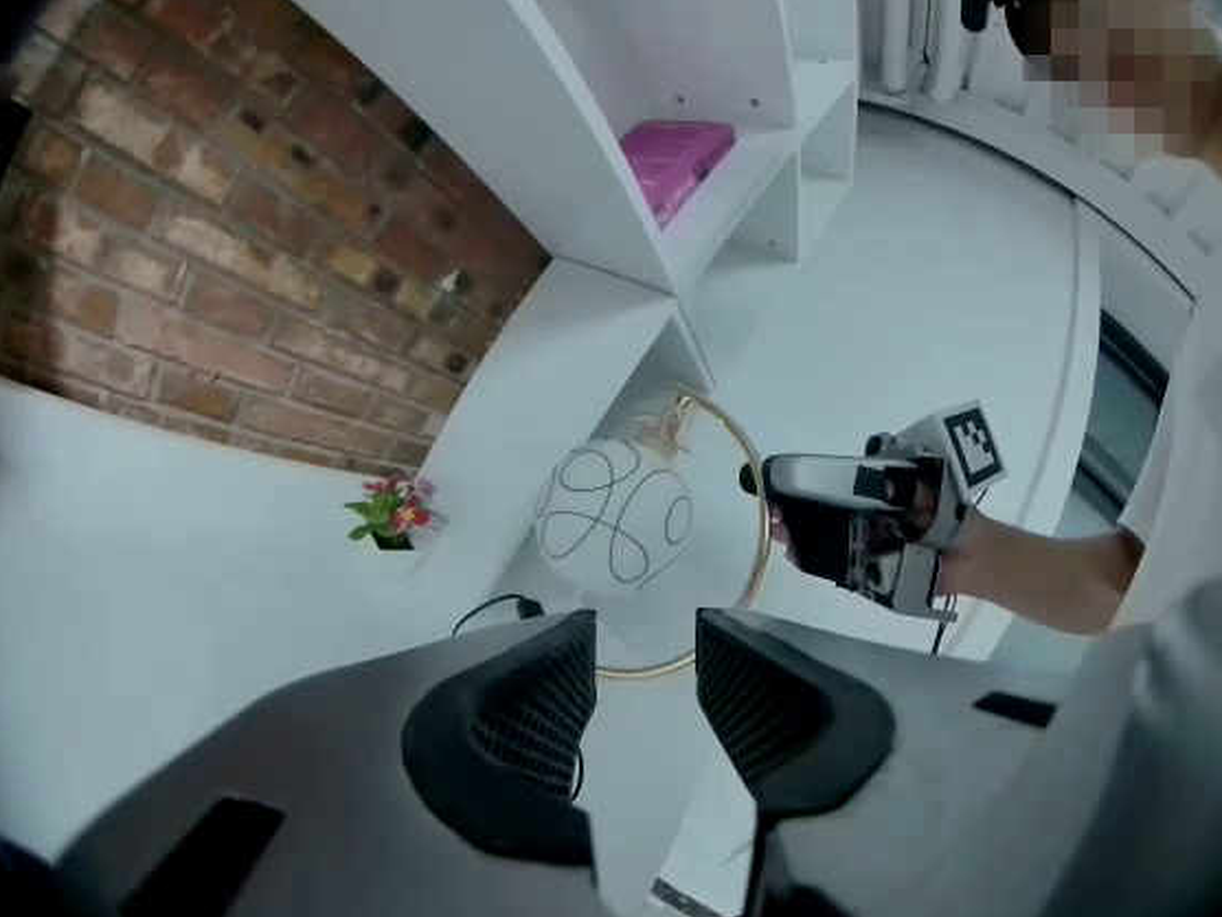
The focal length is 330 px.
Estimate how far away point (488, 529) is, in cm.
38.8
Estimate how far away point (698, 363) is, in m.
0.50
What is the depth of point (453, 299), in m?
0.45
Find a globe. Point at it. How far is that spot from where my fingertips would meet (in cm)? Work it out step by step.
Where the fingertips would meet: at (669, 599), depth ≈ 11.0 cm
Globe: at (617, 516), depth ≈ 22.1 cm
Forward = object depth − fingertip depth = 22.1 − 11.0 = 11.1 cm
Right of the fingertips ≈ -2.8 cm
Down from the fingertips ≈ -0.6 cm
Total distance = √(forward² + right² + down²) = √(11.1² + (-2.8)² + (-0.6)²) = 11.5 cm
